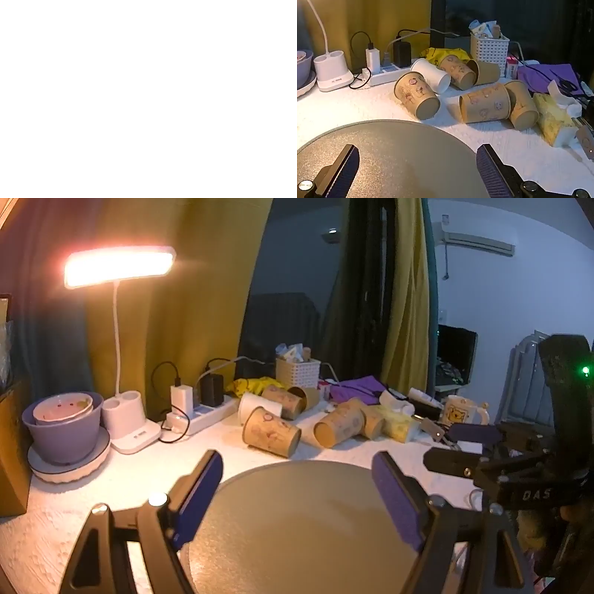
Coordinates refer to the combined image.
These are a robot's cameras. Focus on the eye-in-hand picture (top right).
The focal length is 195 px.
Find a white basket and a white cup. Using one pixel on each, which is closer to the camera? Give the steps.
White basket: pixel (490, 50), depth ≈ 50.9 cm
White cup: pixel (431, 74), depth ≈ 44.6 cm
Compare the depths: 44.6 < 50.9
Answer: white cup
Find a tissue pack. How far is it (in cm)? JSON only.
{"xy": [553, 122], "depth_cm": 28.6}
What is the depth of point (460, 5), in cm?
67.4
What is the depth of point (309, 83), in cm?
45.8
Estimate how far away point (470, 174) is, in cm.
25.3
